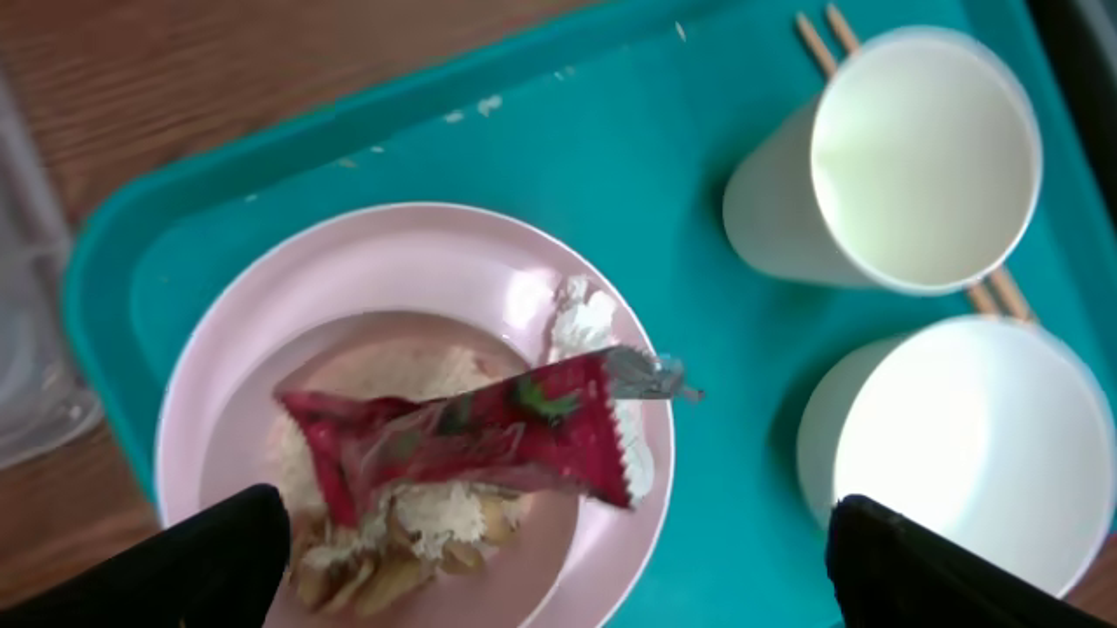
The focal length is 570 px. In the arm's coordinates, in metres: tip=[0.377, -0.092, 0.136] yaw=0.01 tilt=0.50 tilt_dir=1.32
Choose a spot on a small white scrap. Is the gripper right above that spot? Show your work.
Small white scrap: pixel (491, 103)
Where the gripper would land: (539, 478)
Error right in the image ≈ -0.010 m
Error up in the image ≈ 0.123 m
Image right, in the arm's axes = (cos(yaw), sin(yaw)) = (cos(0.01), sin(0.01)) = (1.000, 0.010)
Image up, in the arm's axes = (-sin(yaw), cos(yaw)) = (-0.010, 1.000)
Move = error right · image right + error up · image up = -0.010 · (1.000, 0.010) + 0.123 · (-0.010, 1.000) = (-0.011, 0.123) m
Target = tip + move = (0.377, -0.092) + (-0.011, 0.123) = (0.366, 0.031) m
Length of the move = √((-0.011)² + 0.123²) = 0.123 m
Lined up (within 0.02 m)? 0.123 ≥ 0.02, so no
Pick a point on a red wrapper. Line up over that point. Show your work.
Red wrapper: pixel (520, 435)
Where the gripper would land: (539, 478)
Error right in the image ≈ -0.004 m
Error up in the image ≈ 0.008 m
Image right, in the arm's axes = (cos(yaw), sin(yaw)) = (cos(0.01), sin(0.01)) = (1.000, 0.010)
Image up, in the arm's axes = (-sin(yaw), cos(yaw)) = (-0.010, 1.000)
Move = error right · image right + error up · image up = -0.004 · (1.000, 0.010) + 0.008 · (-0.010, 1.000) = (-0.004, 0.008) m
Target = tip + move = (0.377, -0.092) + (-0.004, 0.008) = (0.373, -0.084) m
Length of the move = √((-0.004)² + 0.008²) = 0.009 m
Lined up before moving (within 0.02 m)? 0.009 < 0.02, so yes
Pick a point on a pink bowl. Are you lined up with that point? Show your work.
Pink bowl: pixel (431, 259)
Where the gripper would land: (539, 478)
Error right in the image ≈ -0.031 m
Error up in the image ≈ 0.057 m
Image right, in the arm's axes = (cos(yaw), sin(yaw)) = (cos(0.01), sin(0.01)) = (1.000, 0.010)
Image up, in the arm's axes = (-sin(yaw), cos(yaw)) = (-0.010, 1.000)
Move = error right · image right + error up · image up = -0.031 · (1.000, 0.010) + 0.057 · (-0.010, 1.000) = (-0.032, 0.057) m
Target = tip + move = (0.377, -0.092) + (-0.032, 0.057) = (0.345, -0.035) m
Length of the move = √((-0.032)² + 0.057²) = 0.065 m
Lined up (within 0.02 m)? 0.065 ≥ 0.02, so no
